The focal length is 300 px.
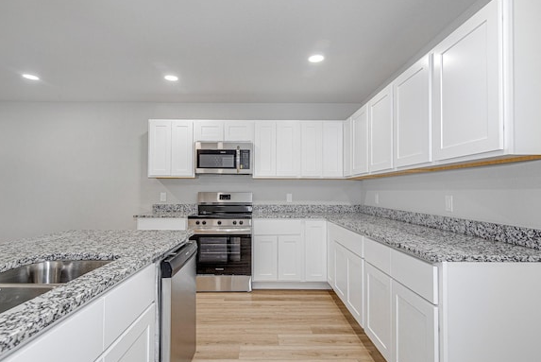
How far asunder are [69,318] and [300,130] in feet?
11.4

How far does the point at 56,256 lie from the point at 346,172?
325 cm

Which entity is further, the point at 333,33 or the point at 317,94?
the point at 317,94

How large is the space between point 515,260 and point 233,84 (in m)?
3.07

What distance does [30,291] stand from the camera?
99cm

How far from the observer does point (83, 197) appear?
429cm

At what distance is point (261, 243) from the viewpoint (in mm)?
3752

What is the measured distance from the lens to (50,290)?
3.02 feet

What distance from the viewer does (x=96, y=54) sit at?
2.79 metres

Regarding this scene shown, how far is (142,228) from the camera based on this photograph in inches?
143

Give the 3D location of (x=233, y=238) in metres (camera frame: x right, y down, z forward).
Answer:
(-0.45, 0.69, 3.63)

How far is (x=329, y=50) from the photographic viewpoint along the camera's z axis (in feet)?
9.04

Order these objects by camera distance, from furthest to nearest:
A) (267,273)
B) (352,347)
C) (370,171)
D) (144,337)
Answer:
(267,273)
(370,171)
(352,347)
(144,337)

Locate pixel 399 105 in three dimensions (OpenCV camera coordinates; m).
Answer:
(1.00, -0.59, 2.38)

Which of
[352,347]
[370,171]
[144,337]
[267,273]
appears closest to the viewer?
[144,337]

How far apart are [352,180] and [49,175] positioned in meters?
4.36

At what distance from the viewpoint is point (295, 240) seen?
3755mm

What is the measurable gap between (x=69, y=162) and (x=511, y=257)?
196 inches

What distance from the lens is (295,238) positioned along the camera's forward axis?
3.76 m

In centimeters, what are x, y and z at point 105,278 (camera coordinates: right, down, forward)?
(-55, 32, 99)

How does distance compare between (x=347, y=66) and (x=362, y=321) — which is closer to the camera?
(x=362, y=321)

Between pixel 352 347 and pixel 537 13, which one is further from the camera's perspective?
pixel 352 347

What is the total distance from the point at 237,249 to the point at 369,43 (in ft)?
8.41
